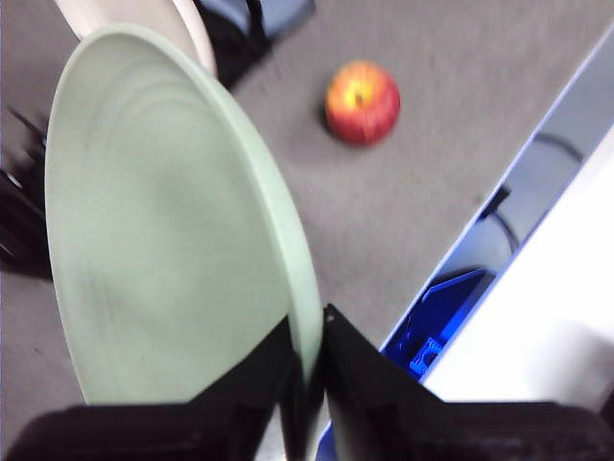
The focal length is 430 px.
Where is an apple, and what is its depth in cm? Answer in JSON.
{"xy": [363, 100], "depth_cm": 39.6}
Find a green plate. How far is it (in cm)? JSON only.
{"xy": [182, 259], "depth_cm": 17.7}
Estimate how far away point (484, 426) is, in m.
0.054
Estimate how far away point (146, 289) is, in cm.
19.8
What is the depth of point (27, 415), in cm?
39.8
